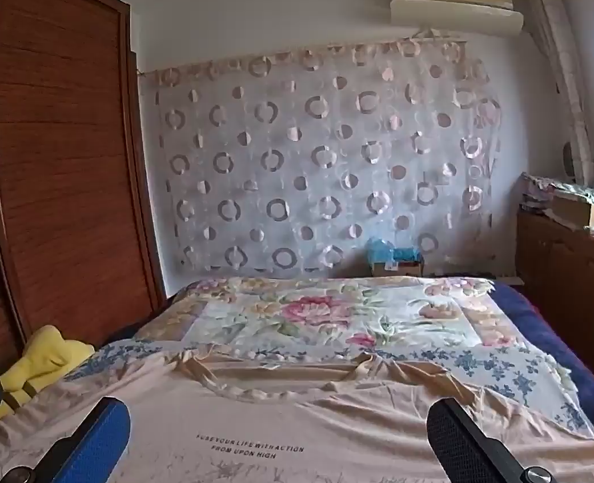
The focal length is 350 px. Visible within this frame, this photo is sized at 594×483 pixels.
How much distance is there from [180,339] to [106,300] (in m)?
0.34

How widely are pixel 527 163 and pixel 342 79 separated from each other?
50.74 inches

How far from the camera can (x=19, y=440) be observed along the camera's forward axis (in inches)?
10.31

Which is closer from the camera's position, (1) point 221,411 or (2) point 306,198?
(1) point 221,411

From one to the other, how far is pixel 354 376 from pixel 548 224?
1.85 metres

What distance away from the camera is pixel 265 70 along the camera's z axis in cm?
207.3

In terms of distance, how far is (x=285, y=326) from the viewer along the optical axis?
3.779 feet

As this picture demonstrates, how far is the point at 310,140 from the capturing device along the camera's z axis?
2127 millimetres

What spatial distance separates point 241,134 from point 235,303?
47.72 inches

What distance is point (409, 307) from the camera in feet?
4.09

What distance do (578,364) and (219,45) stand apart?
2.49m

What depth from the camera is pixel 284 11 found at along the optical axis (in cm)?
199.0

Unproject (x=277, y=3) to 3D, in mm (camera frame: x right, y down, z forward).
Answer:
(-100, -1596, 1984)

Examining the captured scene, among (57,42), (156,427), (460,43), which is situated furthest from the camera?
(460,43)

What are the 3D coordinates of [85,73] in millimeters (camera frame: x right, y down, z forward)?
(-740, -648, 1028)

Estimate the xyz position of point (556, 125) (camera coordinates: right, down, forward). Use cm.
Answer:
(173.7, -86.5, 184.6)

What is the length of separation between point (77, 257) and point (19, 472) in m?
1.16

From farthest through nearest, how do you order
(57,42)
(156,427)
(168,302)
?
(168,302) > (57,42) > (156,427)

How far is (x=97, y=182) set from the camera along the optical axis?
112.7cm

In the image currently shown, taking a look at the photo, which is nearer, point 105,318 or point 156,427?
point 156,427

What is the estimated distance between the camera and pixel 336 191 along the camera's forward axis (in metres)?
2.17

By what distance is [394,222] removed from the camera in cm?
215.4

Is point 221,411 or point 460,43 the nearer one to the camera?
point 221,411
